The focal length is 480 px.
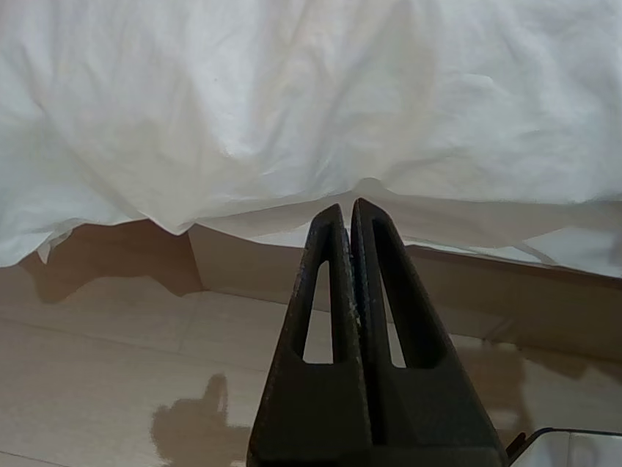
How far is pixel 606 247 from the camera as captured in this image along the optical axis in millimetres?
487

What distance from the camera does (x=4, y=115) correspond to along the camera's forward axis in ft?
1.42

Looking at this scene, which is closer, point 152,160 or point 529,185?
point 529,185

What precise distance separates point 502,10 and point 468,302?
489mm

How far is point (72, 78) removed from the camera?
0.40m

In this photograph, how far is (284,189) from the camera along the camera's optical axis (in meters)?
0.43

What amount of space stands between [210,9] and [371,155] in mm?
172

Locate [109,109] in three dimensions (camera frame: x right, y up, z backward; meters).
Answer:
(-0.169, 0.105, -0.402)

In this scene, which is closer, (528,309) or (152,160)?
(152,160)

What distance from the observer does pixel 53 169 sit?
1.582 ft

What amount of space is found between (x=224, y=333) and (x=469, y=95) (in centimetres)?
58.9

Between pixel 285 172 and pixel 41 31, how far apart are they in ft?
0.77

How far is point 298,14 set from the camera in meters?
0.37

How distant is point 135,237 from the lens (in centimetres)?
93.3

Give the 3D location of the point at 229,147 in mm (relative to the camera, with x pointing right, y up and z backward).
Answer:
(-66, 71, -395)

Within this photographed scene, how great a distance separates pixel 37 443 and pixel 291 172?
58.8 cm

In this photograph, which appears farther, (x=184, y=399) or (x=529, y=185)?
(x=184, y=399)

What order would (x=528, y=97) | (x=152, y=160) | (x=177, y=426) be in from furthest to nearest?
(x=177, y=426), (x=152, y=160), (x=528, y=97)

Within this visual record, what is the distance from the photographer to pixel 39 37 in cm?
39.7

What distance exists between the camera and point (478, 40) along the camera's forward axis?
344 millimetres

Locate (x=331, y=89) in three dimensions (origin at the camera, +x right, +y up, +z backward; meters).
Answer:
(0.016, 0.112, -0.372)

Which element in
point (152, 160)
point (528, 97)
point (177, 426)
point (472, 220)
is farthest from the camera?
point (177, 426)

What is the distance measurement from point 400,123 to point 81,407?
0.65 m
